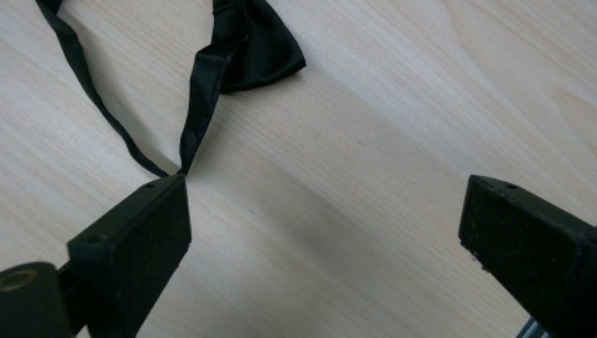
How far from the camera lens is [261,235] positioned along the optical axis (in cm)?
14.7

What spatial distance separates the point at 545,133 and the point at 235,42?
15.6 centimetres

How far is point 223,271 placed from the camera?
0.480 ft

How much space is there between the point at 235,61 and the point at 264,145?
0.040 m

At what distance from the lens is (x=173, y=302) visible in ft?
0.478

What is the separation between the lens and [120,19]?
0.144 m

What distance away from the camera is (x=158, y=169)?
14.2cm

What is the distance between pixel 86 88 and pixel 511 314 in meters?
0.233

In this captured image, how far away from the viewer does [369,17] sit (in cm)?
14.9

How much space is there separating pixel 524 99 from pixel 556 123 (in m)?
0.020

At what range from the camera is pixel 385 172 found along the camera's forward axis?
14.9cm

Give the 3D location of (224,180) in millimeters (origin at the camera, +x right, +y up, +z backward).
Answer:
(-35, -6, -146)

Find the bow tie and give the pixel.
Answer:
[258, 45]

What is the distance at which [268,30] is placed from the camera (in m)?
0.139

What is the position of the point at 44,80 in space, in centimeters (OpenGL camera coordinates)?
(-11.9, 4.1, -14.3)
